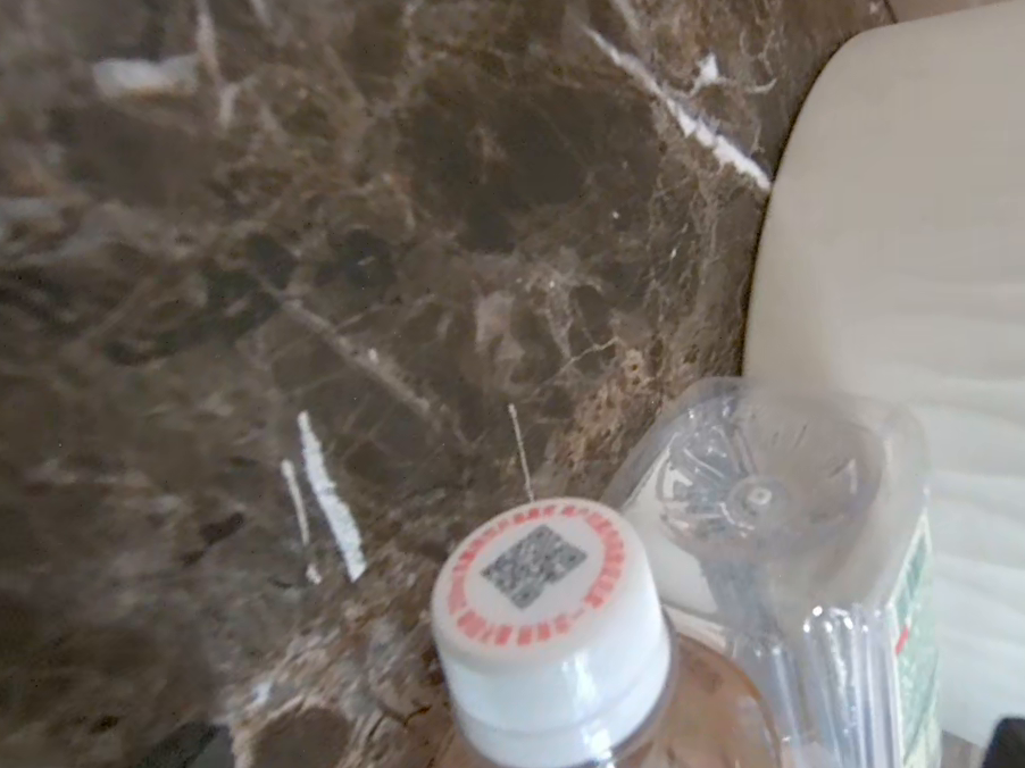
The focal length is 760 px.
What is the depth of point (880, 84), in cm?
21.3
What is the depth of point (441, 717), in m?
0.13
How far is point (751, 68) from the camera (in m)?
0.20
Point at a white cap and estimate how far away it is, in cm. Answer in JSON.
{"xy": [551, 629], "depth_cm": 9.3}
